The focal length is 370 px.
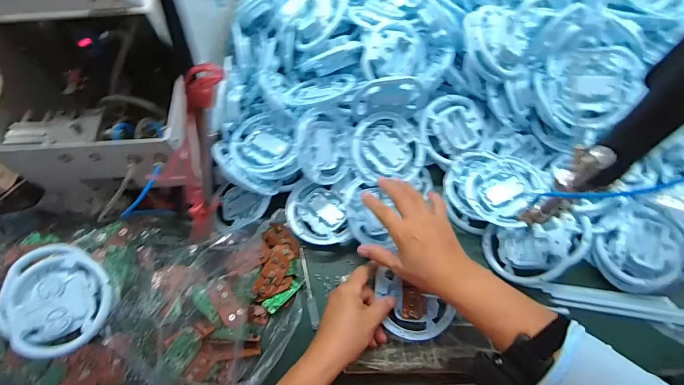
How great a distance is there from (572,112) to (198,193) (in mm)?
493

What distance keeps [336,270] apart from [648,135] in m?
0.381

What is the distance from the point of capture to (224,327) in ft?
1.542

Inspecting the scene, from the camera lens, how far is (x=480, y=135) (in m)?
0.550

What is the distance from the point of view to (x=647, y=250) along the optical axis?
0.485 m

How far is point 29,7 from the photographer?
0.351m

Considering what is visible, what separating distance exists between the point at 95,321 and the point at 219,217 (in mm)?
205

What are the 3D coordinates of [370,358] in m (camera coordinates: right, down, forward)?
(0.035, 0.205, 0.458)

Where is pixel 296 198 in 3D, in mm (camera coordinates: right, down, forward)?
(-66, 9, 534)

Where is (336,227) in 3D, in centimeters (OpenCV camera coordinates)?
(-0.8, 5.0, 52.3)

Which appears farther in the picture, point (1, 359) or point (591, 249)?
point (591, 249)

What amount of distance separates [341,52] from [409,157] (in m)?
0.181

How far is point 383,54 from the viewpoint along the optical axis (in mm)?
520

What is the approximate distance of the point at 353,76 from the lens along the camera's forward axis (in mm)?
538

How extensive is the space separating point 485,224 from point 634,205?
0.192 metres

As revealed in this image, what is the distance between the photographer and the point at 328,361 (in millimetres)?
392

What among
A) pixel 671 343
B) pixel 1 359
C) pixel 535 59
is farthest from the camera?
pixel 535 59

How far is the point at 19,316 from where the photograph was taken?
14.77 inches

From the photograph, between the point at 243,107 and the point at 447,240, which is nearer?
the point at 447,240

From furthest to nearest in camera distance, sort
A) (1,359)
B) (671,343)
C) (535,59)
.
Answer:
(535,59), (671,343), (1,359)

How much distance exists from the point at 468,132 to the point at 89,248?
1.701ft

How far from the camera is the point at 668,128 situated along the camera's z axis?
0.896 feet

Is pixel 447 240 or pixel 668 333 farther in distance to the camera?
pixel 668 333
